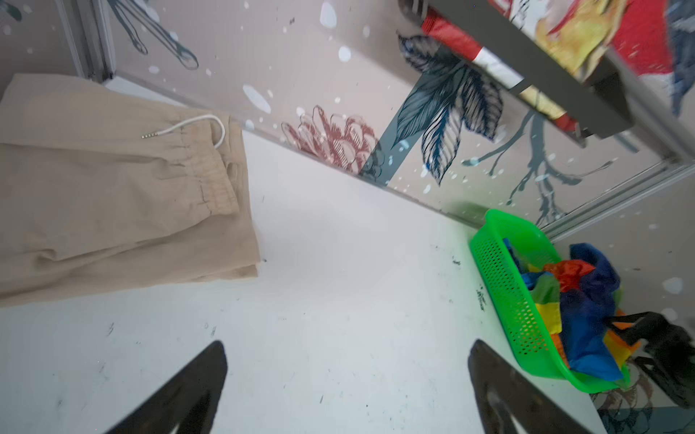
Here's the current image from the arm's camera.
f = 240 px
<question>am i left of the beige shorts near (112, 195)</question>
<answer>No.</answer>
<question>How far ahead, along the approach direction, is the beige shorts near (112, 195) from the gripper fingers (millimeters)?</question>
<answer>Roughly 206mm ahead of the tips.</answer>
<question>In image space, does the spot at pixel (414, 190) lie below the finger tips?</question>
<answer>No.</answer>
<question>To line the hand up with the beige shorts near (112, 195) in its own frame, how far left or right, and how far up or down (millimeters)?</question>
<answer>It's 270mm to the left and 25mm down.</answer>
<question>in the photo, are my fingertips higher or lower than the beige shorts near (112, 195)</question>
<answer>The fingertips are lower in the photo.</answer>
